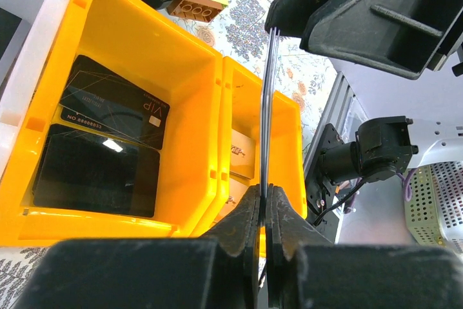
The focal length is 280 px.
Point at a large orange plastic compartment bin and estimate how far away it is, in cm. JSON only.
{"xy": [113, 30], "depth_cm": 22.2}
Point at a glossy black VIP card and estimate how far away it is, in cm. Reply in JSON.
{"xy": [107, 104], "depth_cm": 24.2}
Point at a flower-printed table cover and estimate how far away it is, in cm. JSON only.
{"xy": [234, 33], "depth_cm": 41.7}
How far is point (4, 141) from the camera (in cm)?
13.1
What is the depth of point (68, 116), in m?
0.217
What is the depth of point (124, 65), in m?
0.257
